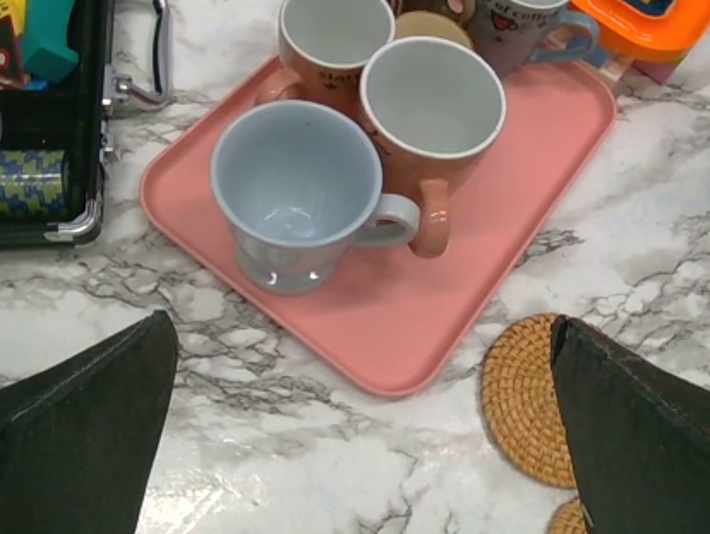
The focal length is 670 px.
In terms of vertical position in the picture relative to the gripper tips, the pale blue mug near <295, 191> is further up.
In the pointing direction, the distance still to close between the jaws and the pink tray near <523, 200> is 10 in.
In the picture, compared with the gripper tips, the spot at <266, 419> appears lower.
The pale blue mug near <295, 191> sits 10 in from the gripper's fingertips.
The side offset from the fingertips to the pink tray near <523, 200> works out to 4 in to the right.
